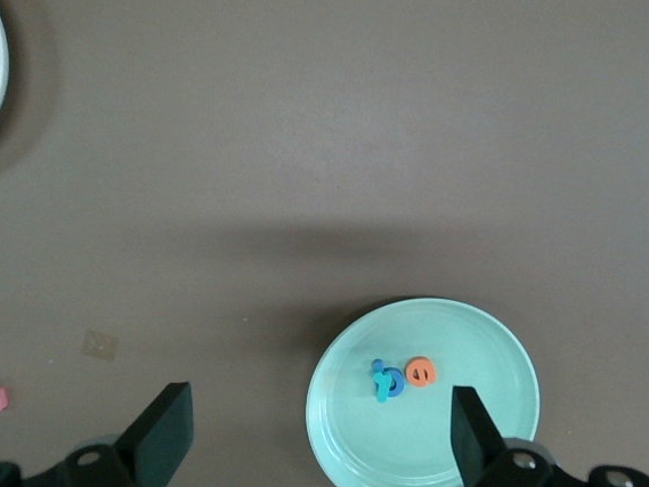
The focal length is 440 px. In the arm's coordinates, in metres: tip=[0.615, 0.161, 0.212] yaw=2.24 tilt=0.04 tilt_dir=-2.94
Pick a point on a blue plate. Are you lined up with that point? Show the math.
Blue plate: pixel (383, 452)
Spot straight below the gripper: (336, 285)
Offset right in the image ≈ 0.040 m
Offset up in the image ≈ -0.150 m
Image right, in the arm's axes = (cos(yaw), sin(yaw)) = (cos(2.24), sin(2.24)) = (-0.620, 0.784)
Image up, in the arm's axes = (-sin(yaw), cos(yaw)) = (-0.784, -0.620)
Move = offset right × image right + offset up × image up = 0.040 × (-0.620, 0.784) + (-0.150) × (-0.784, -0.620) = (0.093, 0.124) m
Target = tip + move = (0.615, 0.161) + (0.093, 0.124) = (0.708, 0.285) m
Distance to move = √(0.093² + 0.124²) = 0.155 m
Lined up (within 0.02 m)? 0.155 ≥ 0.02, so no
